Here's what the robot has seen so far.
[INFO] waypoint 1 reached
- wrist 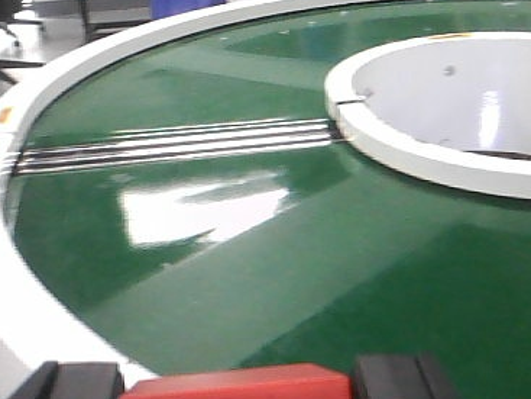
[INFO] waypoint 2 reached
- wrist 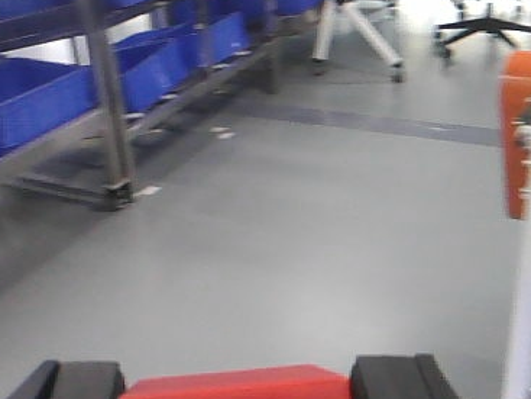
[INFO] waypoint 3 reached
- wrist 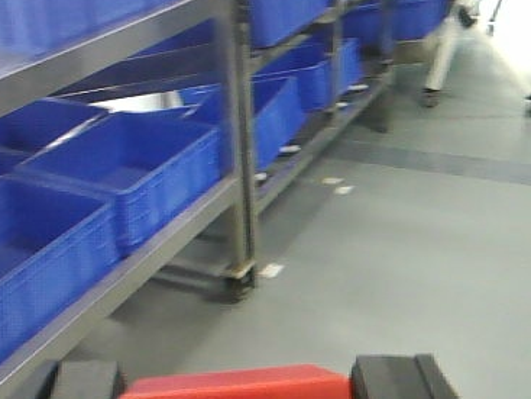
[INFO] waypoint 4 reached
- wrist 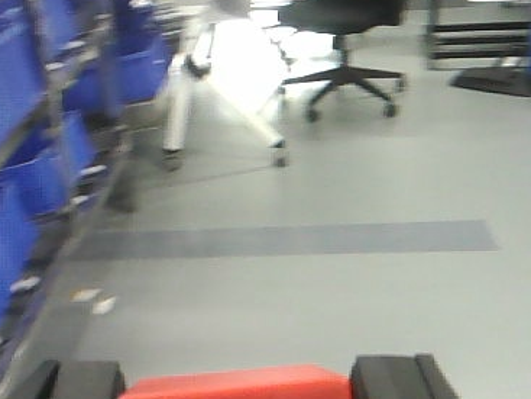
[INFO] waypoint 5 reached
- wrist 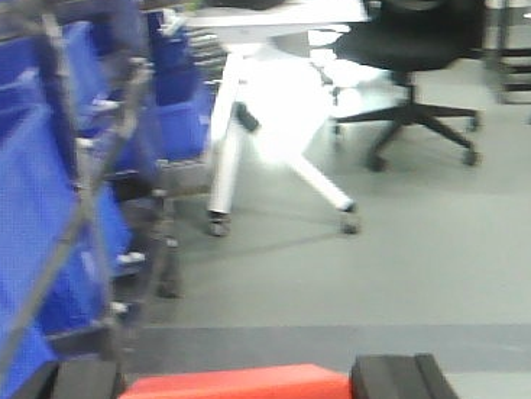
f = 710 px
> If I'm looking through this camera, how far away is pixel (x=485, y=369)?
Roughly 1724mm
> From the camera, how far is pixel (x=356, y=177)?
Roughly 2726mm
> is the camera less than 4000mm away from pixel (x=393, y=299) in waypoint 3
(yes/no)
Yes
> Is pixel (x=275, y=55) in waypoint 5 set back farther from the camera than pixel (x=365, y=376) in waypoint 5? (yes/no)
Yes
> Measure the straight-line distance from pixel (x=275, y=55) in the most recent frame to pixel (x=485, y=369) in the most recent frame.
Roughly 1062mm
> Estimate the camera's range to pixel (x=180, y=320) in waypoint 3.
Roughly 1963mm
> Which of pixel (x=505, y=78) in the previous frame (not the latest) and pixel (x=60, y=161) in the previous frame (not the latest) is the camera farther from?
Pixel (x=505, y=78) in the previous frame (not the latest)
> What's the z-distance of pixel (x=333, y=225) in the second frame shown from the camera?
Roughly 2421mm
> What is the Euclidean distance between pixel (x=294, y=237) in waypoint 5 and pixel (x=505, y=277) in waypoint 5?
Roughly 661mm
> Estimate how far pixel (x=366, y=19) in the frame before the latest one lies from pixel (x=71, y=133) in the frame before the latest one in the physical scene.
Roughly 1431mm
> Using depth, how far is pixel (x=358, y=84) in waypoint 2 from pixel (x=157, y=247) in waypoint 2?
Roughly 1783mm
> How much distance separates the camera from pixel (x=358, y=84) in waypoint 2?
Roughly 3731mm
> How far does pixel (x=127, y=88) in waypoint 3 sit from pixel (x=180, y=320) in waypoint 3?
Roughly 655mm
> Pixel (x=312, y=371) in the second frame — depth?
Roughly 107mm
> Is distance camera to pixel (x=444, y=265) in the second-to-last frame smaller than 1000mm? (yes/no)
No
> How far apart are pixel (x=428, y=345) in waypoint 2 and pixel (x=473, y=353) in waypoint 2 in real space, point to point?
Roughly 108mm
